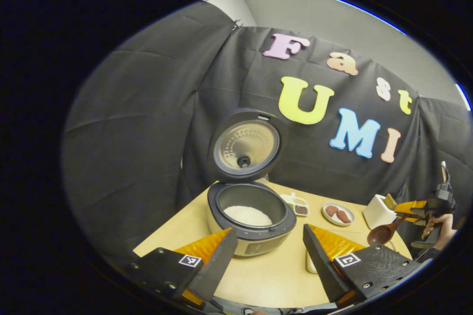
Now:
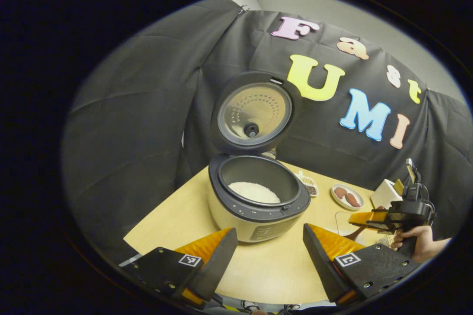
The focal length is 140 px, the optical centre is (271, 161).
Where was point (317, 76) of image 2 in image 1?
[307, 99]
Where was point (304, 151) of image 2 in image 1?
[296, 172]
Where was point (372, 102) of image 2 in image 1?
[361, 120]
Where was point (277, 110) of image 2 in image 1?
[266, 143]
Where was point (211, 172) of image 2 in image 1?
[209, 198]
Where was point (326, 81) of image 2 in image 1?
[315, 103]
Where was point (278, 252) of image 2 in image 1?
[270, 265]
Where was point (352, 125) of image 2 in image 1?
[342, 145]
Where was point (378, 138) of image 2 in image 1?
[369, 155]
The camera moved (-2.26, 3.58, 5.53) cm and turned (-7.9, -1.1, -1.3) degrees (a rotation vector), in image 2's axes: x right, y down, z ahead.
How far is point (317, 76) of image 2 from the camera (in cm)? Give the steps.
Same point in image 1: (307, 99)
Lens distortion: too large to triangulate
Depth by eye ≈ 64.7 cm
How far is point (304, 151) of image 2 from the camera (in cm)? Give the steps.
Same point in image 1: (296, 172)
Lens distortion: small
With the camera's turn undone = (296, 172) rotated by (7.9, 1.1, 1.3) degrees = (299, 153)
Disparity in x = 299 - 304 = -5 px, too small to triangulate
Depth by eye ≈ 86.1 cm
